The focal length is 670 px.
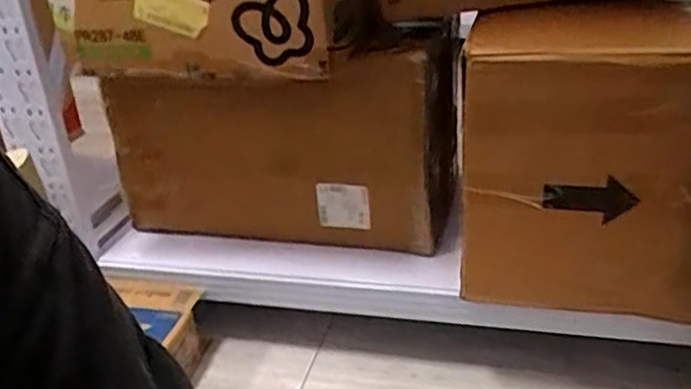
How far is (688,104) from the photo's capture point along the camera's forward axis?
27.63 inches

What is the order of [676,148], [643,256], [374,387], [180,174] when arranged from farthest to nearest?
[180,174], [374,387], [643,256], [676,148]

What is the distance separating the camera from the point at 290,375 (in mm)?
1021

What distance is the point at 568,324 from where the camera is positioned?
875mm

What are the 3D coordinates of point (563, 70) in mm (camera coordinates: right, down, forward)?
(233, -132, 717)

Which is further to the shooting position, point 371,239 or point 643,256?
point 371,239

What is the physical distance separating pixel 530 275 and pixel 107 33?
0.670 metres

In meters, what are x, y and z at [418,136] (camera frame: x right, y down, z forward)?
(0.102, -0.081, 0.936)

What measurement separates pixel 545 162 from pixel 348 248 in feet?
1.215

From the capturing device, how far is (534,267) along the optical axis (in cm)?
93.7

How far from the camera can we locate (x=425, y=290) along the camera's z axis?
3.125 feet

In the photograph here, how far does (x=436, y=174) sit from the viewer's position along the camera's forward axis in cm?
111.3

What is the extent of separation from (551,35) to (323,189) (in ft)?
1.354

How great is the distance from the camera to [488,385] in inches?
38.13

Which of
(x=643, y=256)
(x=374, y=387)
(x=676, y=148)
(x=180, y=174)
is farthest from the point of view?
(x=180, y=174)

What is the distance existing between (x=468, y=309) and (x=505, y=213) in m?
0.148

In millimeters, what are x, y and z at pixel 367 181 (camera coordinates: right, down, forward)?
(34, -20, 1015)

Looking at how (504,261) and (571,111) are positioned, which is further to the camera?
(504,261)

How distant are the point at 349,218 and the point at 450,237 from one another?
0.602 feet

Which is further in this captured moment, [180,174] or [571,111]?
[180,174]

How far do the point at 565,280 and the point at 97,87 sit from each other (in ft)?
2.491

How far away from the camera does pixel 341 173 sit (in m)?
1.031

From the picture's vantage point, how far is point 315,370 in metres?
1.003
